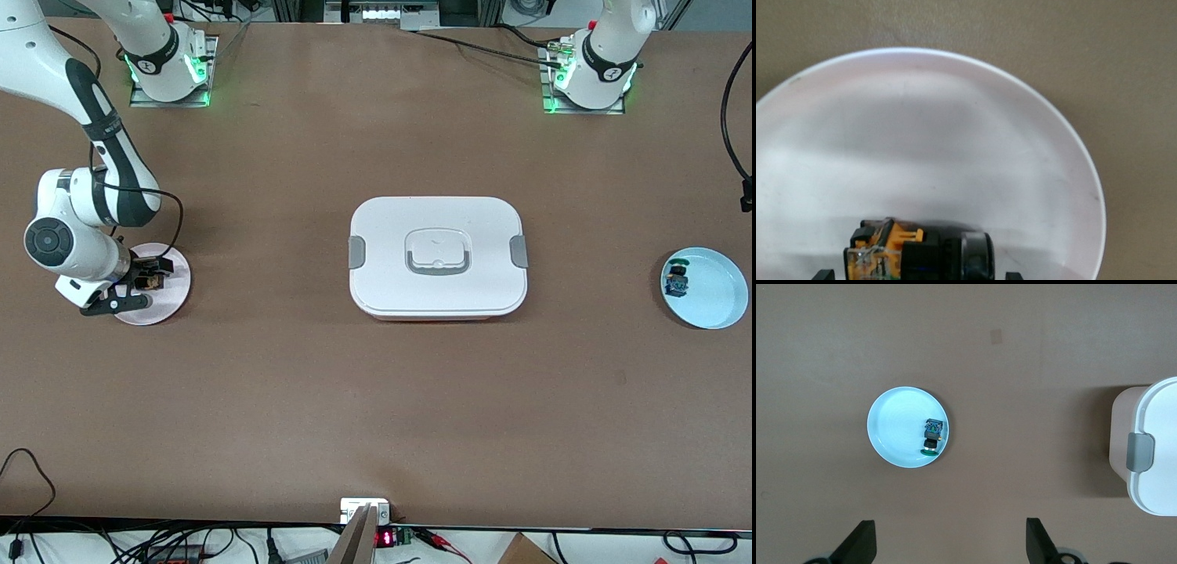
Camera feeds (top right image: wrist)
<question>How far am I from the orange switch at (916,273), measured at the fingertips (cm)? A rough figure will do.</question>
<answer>4 cm</answer>
